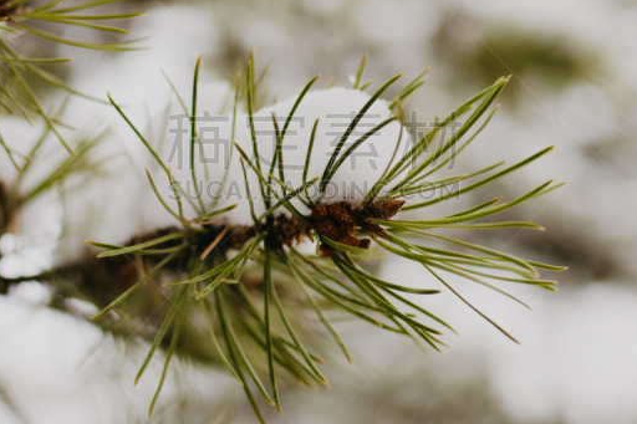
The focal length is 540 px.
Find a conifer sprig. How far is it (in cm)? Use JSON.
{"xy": [341, 270], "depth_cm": 12.6}
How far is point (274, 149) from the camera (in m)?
0.127
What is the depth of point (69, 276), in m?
0.175
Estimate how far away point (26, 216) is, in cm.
18.9
